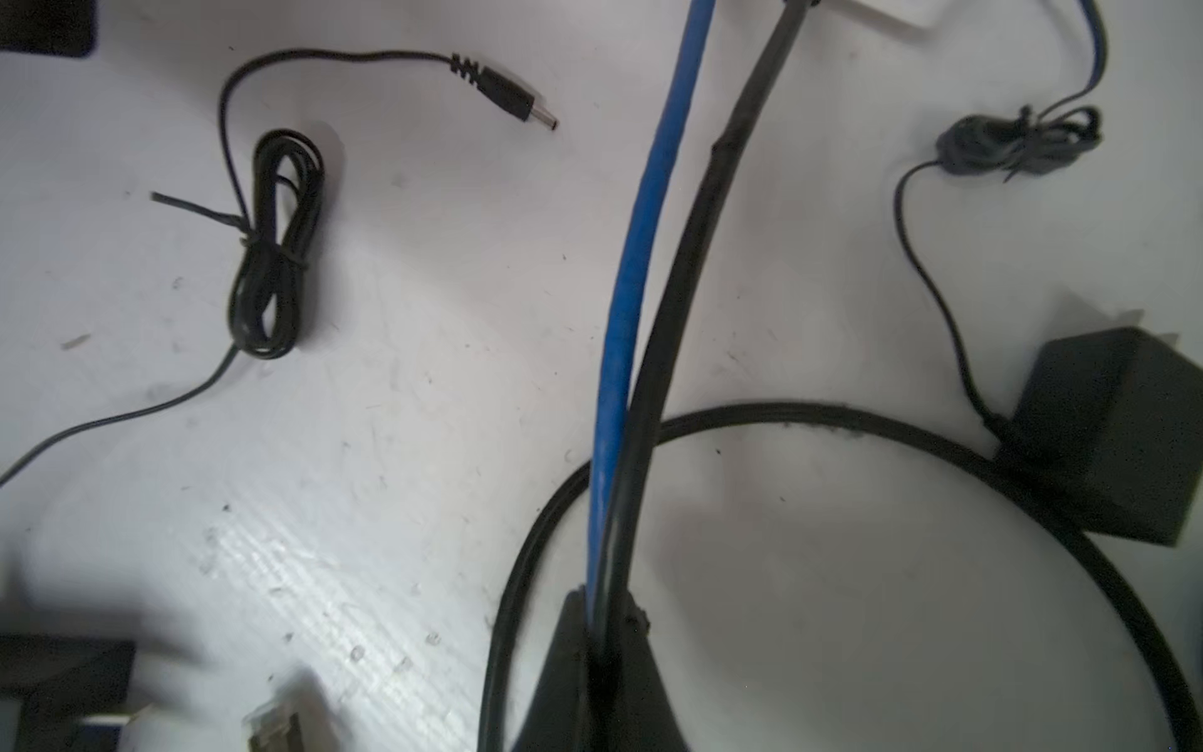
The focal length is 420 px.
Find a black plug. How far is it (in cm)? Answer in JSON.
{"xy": [499, 87], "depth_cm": 13.4}
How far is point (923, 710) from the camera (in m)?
0.128
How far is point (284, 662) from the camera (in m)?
0.120
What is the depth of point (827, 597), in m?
0.130
